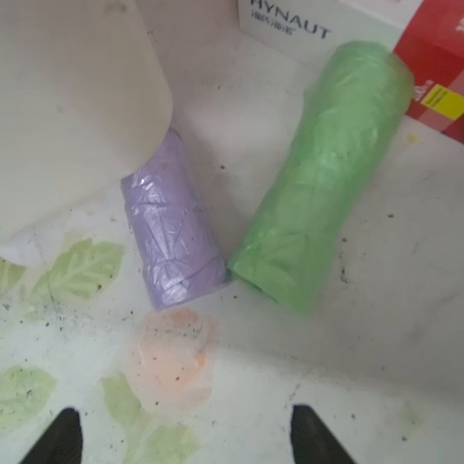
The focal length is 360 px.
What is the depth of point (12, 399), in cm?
18.5
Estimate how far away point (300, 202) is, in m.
0.145
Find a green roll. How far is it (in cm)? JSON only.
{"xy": [358, 101], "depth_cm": 14.4}
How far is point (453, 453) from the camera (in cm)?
14.8
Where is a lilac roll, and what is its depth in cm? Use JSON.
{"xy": [184, 265], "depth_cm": 15.2}
